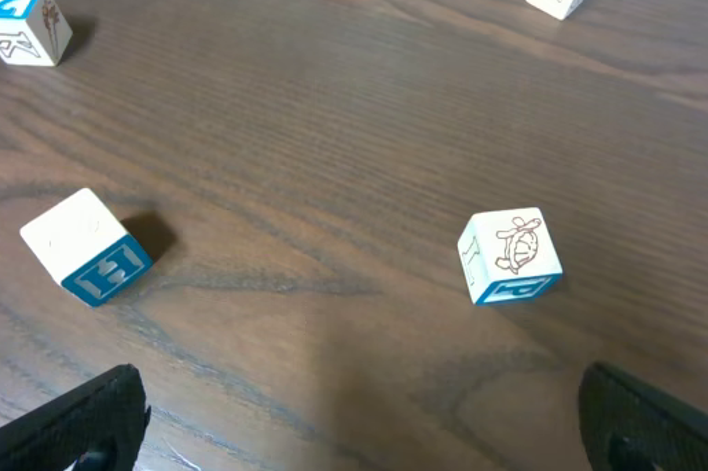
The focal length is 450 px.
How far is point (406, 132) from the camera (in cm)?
23.8
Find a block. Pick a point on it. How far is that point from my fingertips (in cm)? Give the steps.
Where the fingertips would meet: pixel (353, 399), depth: about 9.5 cm
Block: pixel (94, 258), depth: about 16.7 cm
Ahead = object depth - fingertip depth = 16.7 - 9.5 = 7.2 cm
Right of the fingertips: about -9.8 cm
Down from the fingertips: about -2.6 cm
Total distance = sqrt(ahead^2 + right^2 + down^2) = sqrt(7.2^2 + (-9.8)^2 + (-2.6)^2) = 12.4 cm
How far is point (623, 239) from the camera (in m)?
0.213
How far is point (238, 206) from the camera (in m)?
0.213
